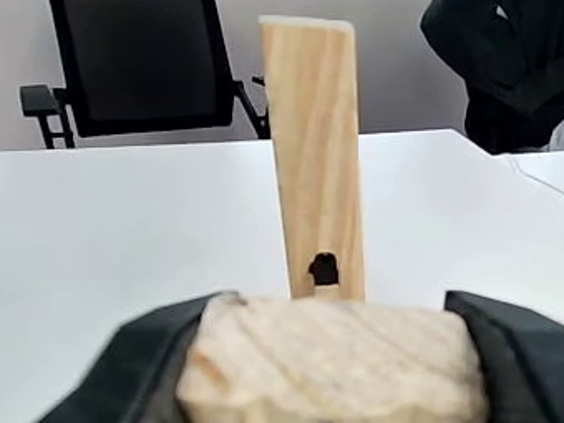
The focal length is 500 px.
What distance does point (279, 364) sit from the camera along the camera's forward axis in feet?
0.237

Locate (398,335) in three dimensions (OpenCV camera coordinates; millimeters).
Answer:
(19, 20, 77)

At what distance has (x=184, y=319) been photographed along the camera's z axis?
7.7 centimetres

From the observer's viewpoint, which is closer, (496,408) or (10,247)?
(496,408)

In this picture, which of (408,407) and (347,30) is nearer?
(408,407)

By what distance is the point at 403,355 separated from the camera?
7.3cm

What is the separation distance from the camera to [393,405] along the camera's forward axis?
0.065 meters

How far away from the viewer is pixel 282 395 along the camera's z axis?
0.067 metres

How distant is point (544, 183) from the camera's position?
711 mm

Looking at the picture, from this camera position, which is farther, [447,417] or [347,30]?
[347,30]

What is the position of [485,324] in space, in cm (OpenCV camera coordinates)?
(3.1, 1.7, 7.3)

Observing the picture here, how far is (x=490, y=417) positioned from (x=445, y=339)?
14 millimetres

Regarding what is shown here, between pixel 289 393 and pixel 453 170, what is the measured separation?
721 millimetres

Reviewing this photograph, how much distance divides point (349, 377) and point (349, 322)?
0.040 ft

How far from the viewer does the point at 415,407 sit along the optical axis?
6.5 cm

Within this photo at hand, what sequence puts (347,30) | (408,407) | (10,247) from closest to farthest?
(408,407) < (347,30) < (10,247)

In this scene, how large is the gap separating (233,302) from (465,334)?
39 mm

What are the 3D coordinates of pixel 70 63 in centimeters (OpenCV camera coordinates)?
(-54.4, -37.3, 144.4)

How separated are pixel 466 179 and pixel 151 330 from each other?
0.696 metres

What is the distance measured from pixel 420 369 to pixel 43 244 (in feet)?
1.643

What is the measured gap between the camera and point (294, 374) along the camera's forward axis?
0.230 feet

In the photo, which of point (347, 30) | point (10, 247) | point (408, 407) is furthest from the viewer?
point (10, 247)

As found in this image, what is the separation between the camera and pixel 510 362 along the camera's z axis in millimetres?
64
